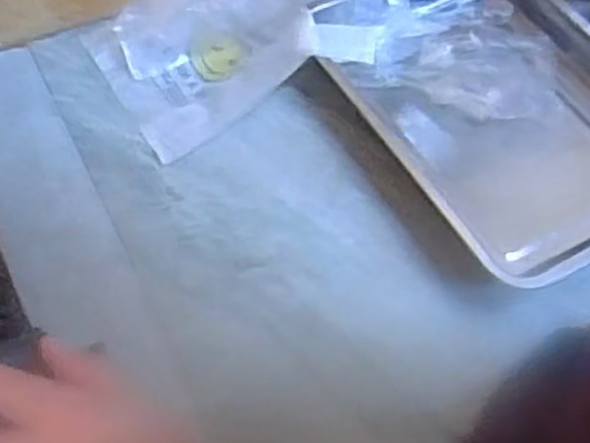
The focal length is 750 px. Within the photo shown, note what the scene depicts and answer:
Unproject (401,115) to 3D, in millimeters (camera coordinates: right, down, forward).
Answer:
(112, -111, 813)

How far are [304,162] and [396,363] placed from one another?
229mm

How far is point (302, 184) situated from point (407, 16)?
0.258m

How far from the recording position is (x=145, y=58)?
2.701 feet

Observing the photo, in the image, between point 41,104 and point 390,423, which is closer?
point 390,423

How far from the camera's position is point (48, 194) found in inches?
28.64

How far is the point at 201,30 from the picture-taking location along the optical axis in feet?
2.729

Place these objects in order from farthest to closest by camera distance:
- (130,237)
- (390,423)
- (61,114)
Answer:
(61,114) → (130,237) → (390,423)

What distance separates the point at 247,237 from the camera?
0.717 metres

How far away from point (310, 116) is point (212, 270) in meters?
0.209

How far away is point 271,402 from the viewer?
2.099 ft

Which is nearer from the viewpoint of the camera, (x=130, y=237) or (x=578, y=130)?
(x=130, y=237)

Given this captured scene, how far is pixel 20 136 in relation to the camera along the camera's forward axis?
0.765 m

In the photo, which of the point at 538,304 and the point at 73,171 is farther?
the point at 73,171

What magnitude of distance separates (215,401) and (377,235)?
0.719 ft

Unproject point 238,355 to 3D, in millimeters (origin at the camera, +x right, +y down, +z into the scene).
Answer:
(-50, 118, 652)

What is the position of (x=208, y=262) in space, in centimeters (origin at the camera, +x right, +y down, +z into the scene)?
(-8.1, 3.8, 69.7)

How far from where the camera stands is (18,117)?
777 millimetres

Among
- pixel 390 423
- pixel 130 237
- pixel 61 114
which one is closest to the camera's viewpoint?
pixel 390 423

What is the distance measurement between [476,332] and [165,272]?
11.29 inches

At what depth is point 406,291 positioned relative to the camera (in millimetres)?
690

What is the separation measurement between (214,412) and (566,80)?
20.36 inches

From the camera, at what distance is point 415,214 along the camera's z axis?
2.422 ft
